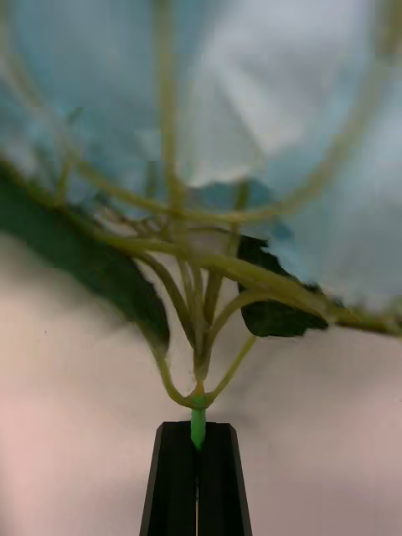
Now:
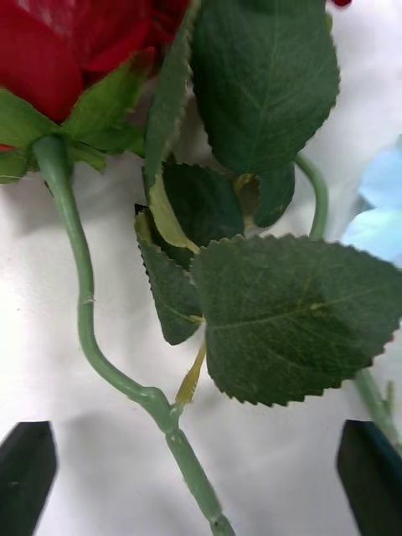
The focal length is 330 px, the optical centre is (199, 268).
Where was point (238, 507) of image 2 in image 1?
out of view
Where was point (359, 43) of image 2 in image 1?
out of view
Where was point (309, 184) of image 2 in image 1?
out of view
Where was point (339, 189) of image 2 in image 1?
out of view
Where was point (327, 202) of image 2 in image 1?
out of view
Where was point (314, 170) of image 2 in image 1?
out of view
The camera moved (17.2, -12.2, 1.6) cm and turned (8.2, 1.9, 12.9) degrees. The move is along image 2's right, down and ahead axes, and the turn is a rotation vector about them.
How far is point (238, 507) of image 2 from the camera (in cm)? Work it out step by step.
In image 1: out of view, so can't triangulate
Estimated depth ~ 11.7 cm
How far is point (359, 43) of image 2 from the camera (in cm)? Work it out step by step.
In image 1: out of view, so can't triangulate
Estimated depth ~ 14.1 cm
